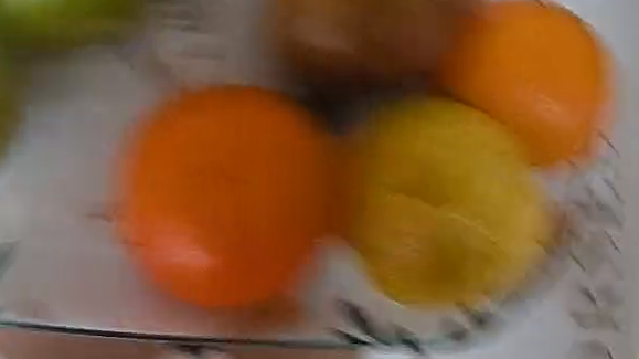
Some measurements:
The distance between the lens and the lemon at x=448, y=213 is seventeen centimetres.
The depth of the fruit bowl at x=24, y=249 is twenty centimetres.
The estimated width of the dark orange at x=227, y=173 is six centimetres.
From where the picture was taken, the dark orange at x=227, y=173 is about seventeen centimetres away.
